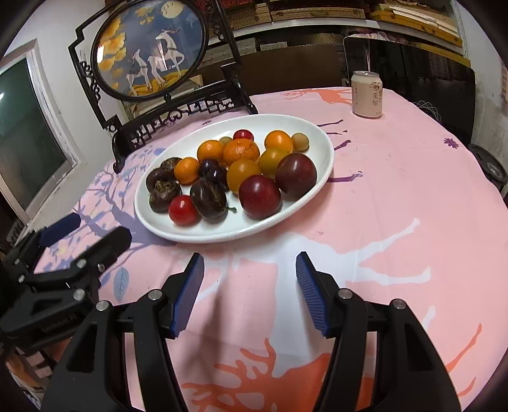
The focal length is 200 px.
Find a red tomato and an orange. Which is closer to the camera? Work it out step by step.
Red tomato: at (182, 210), depth ≈ 18.3 cm
Orange: at (237, 149), depth ≈ 22.6 cm
Compare the depths: 18.3 < 22.6
Answer: red tomato
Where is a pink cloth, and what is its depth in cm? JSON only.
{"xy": [408, 219], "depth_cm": 14.1}
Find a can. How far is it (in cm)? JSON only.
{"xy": [365, 83], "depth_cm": 25.3}
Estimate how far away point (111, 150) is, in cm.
111.9
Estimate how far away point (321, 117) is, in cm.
32.8
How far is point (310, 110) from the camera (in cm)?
36.4
